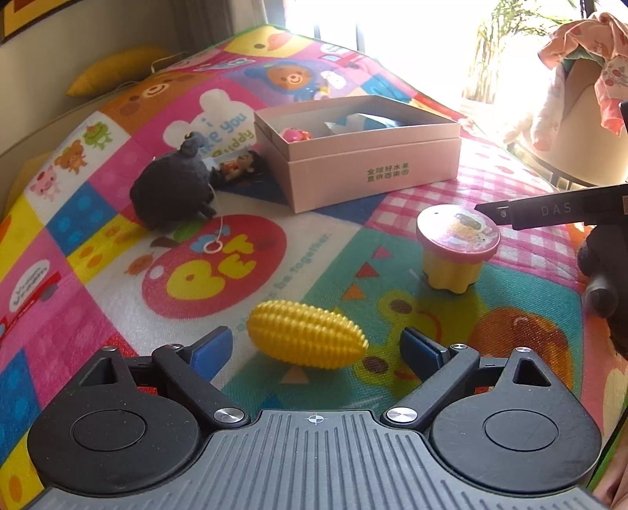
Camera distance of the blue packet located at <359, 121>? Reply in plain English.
The photo places the blue packet located at <359, 121> at a depth of 35.2 centimetres.
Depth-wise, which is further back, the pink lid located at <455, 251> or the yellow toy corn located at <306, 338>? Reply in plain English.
When the pink lid located at <455, 251> and the yellow toy corn located at <306, 338> are compared by camera distance, the farther is the pink lid.
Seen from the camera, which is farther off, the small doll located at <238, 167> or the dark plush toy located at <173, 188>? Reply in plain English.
Of the small doll located at <238, 167> and the dark plush toy located at <173, 188>, the one sitting further away is the small doll.
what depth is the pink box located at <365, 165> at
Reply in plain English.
The pink box located at <365, 165> is at a depth of 26.0 centimetres.
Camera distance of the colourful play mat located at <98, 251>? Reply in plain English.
The depth of the colourful play mat located at <98, 251> is 26.6 centimetres.
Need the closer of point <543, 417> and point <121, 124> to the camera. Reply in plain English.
Between point <543, 417> and point <121, 124>, the one more in the foreground is point <543, 417>.
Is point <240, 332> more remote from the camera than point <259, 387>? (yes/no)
Yes.
